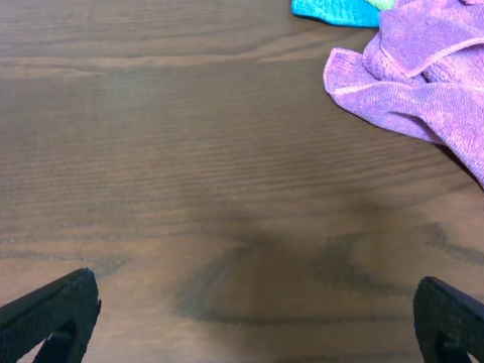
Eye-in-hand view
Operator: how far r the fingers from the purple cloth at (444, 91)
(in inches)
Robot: It's 8.7 in.
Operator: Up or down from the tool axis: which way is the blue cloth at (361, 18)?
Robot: Go up.
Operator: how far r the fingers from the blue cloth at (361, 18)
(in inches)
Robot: It's 13.4 in.
